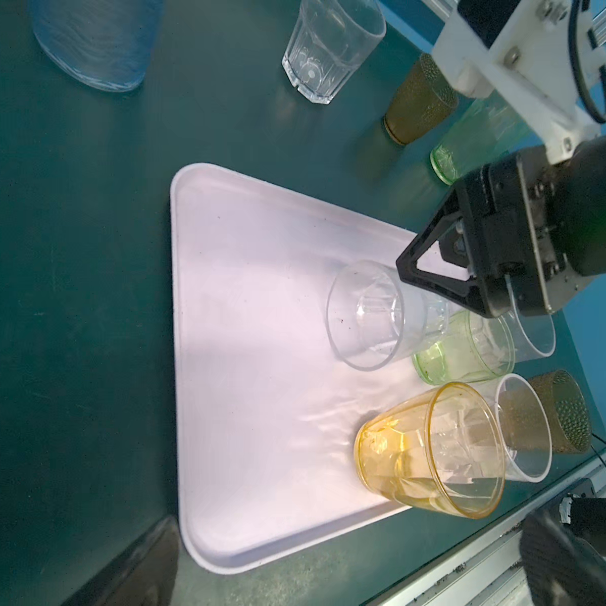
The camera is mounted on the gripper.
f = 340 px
The gripper-frame move from the fingertips to the tall blue tumbler at pixel column 95, row 36 is 152 mm to the left, 146 mm up and 202 mm forward.
The arm's lateral step to align the jaws with the tray at pixel column 273, row 405 is 53 mm to the left.
The depth of the tray at pixel column 273, row 405 is 246 mm.
